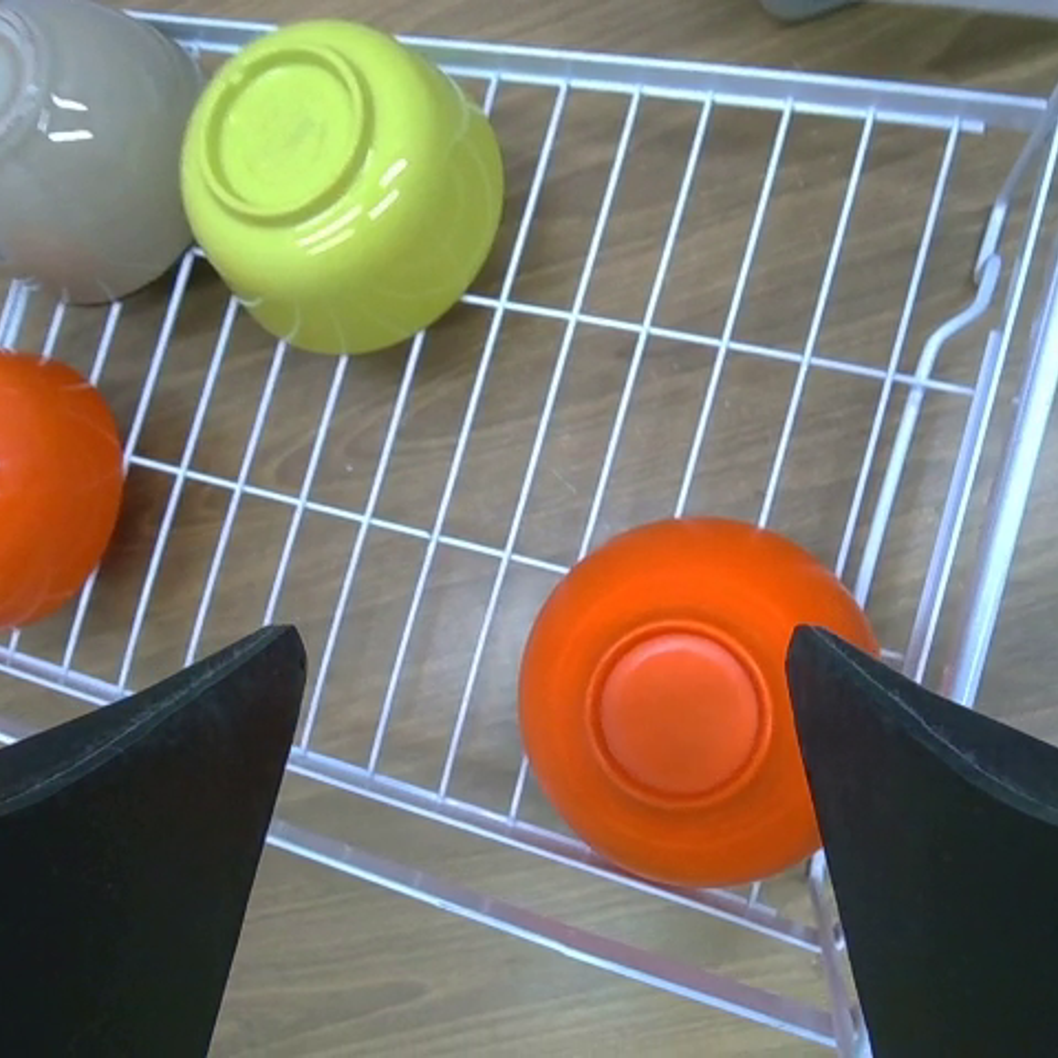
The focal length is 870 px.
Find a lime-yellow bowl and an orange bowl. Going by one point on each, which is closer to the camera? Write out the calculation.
Lime-yellow bowl: pixel (340, 166), depth ≈ 26.1 cm
Orange bowl: pixel (653, 684), depth ≈ 22.0 cm
Depths: 22.0 < 26.1
Answer: orange bowl
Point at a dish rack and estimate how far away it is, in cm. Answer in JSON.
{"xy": [349, 457], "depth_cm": 35.8}
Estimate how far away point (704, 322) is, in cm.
33.0
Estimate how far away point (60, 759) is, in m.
0.089
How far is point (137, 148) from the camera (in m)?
0.303
